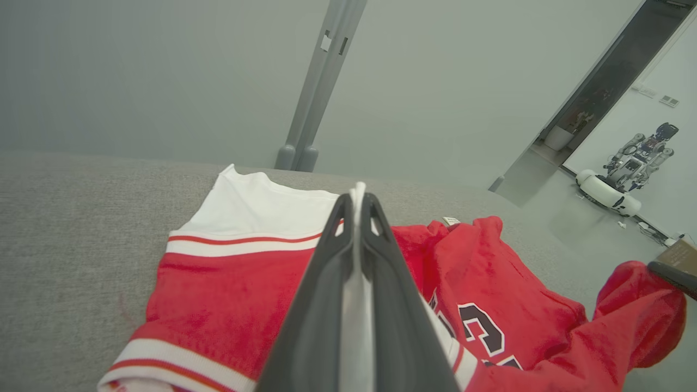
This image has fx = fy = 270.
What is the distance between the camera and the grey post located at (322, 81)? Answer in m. 0.590 m
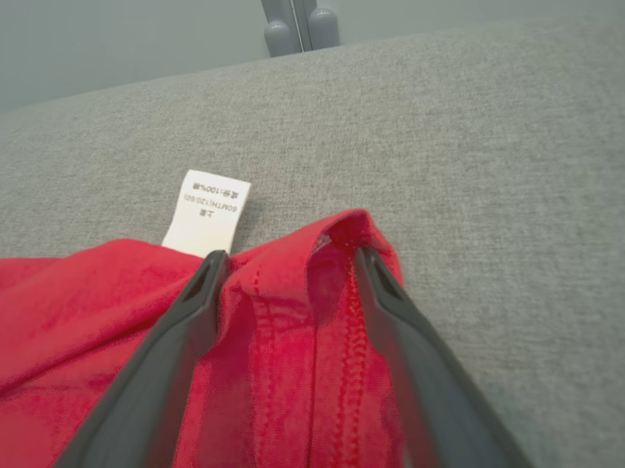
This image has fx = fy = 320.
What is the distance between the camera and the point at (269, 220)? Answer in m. 0.125 m
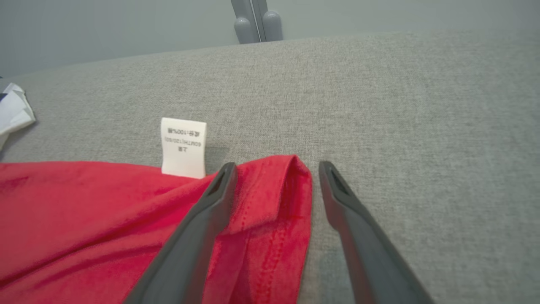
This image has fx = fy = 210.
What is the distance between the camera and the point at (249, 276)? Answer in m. 0.092 m
